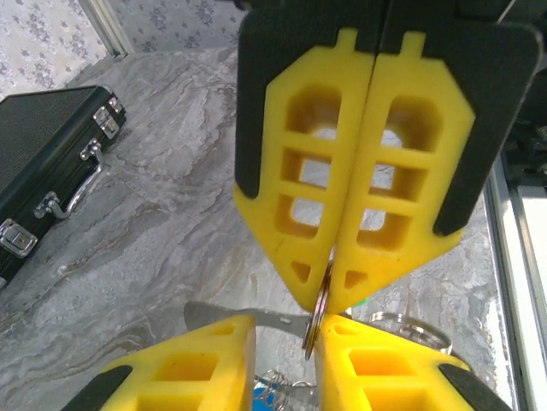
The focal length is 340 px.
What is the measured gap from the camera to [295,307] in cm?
28.1

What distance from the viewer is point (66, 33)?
67.9 centimetres

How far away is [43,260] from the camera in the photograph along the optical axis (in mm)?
374

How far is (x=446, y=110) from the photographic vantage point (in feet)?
0.20

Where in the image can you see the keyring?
(314, 330)

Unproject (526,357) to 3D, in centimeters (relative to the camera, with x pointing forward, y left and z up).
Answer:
(22.6, -16.9, -10.3)

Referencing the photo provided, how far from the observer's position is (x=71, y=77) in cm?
69.4

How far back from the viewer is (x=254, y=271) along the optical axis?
1.022 feet

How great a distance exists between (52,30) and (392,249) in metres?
0.82

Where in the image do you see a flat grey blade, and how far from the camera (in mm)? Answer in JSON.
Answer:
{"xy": [207, 315], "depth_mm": 292}

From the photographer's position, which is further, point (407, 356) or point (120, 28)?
point (120, 28)

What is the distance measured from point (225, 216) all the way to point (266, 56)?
30.4cm

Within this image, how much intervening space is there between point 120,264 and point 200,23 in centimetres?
57.3

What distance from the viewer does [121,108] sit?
498 millimetres

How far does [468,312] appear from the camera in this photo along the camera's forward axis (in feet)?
0.82

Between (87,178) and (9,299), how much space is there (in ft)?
0.54

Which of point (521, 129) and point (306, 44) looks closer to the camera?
point (306, 44)

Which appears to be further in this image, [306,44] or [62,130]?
[62,130]

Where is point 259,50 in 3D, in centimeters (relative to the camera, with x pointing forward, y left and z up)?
(6.5, 0.4, 3.0)
